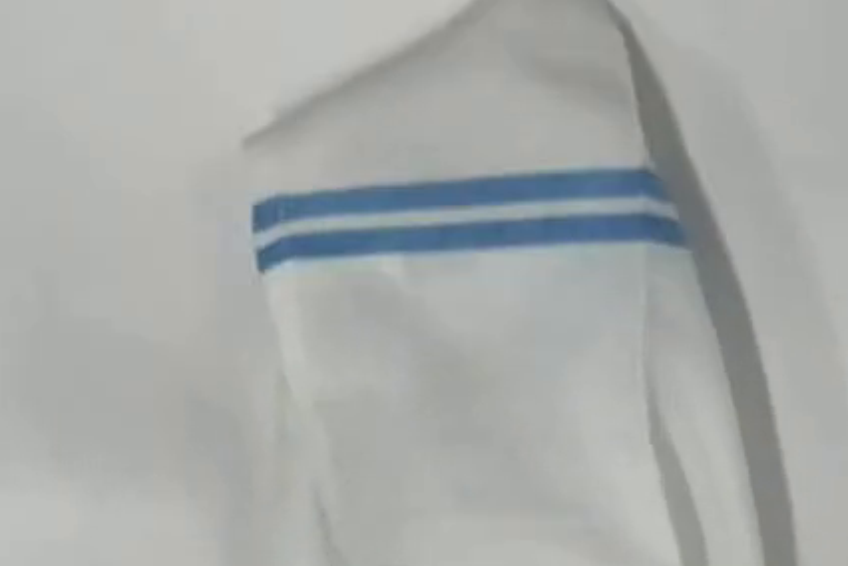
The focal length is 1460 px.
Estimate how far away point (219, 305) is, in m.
0.547
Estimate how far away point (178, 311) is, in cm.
55.0
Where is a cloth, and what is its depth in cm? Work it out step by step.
Pixel: (486, 359)
Endpoints: (291, 486), (764, 374)
Size in the image = sqrt((764 - 291)^2 + (486 - 374)^2) = 486 px
Actual size: about 17.6 cm
Distance from the camera = focal length * actual size / size in the image = 1460 * 17.6 / 486 = 52.9 cm
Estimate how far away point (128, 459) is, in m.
0.576
